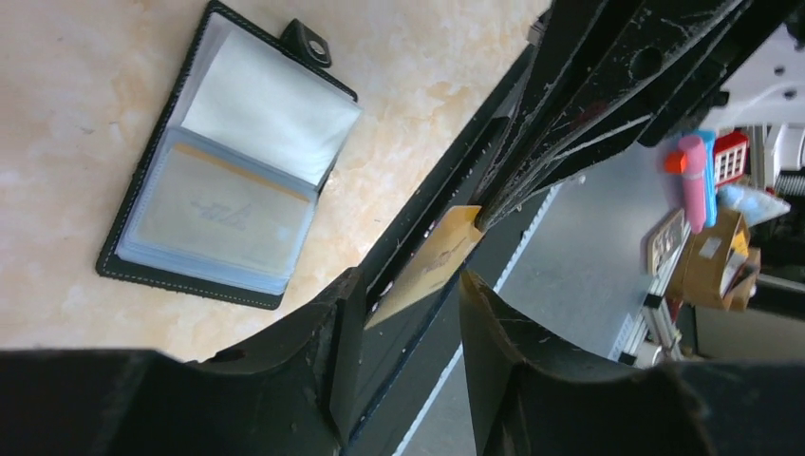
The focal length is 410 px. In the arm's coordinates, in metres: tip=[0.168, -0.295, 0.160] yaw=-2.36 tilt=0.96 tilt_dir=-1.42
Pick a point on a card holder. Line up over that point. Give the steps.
Card holder: pixel (205, 239)
Where the gripper would land: (267, 235)
Offset right in the picture ≈ -0.035 m
Offset up in the picture ≈ 0.001 m
Picture right, in the arm's axes = (cos(yaw), sin(yaw)) = (cos(-2.36), sin(-2.36)) = (-0.710, -0.704)
Picture up, in the arm's axes = (-sin(yaw), cos(yaw)) = (0.704, -0.710)
Move = offset right * picture right + offset up * picture up = -0.035 * (-0.710, -0.704) + 0.001 * (0.704, -0.710) = (0.026, 0.024) m
New position = tip + move = (0.168, -0.295) + (0.026, 0.024) = (0.194, -0.271) m
Distance to move = sqrt(0.026^2 + 0.024^2) = 0.035 m
Lined up before the move (within 0.02 m)? 0.035 >= 0.02, so no
